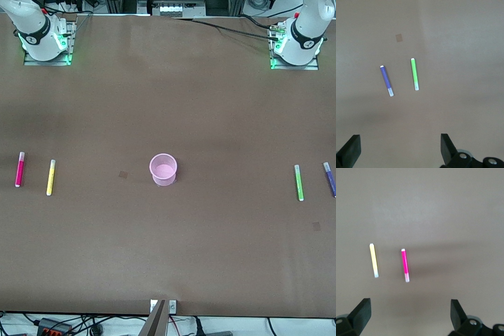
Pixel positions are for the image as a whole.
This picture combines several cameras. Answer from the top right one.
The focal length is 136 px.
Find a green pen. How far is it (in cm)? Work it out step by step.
Position in the image: (415, 73)
Endpoints: (412, 58), (417, 90)
Span in pixels = √((417 - 412)² + (90 - 58)²) = 32 px
Actual span ≈ 13.4 cm
Distance from the camera = focal length × actual span / span in pixels = 136 × 13.4 / 32 = 57.0 cm
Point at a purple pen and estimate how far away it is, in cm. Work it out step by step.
Position in the image: (386, 81)
Endpoints: (381, 65), (392, 96)
Span in pixels = √((392 - 381)² + (96 - 65)²) = 33 px
Actual span ≈ 13.4 cm
Distance from the camera = focal length × actual span / span in pixels = 136 × 13.4 / 33 = 55.2 cm
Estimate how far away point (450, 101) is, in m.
0.58
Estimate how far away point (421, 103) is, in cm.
58.4
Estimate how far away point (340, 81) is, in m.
0.57
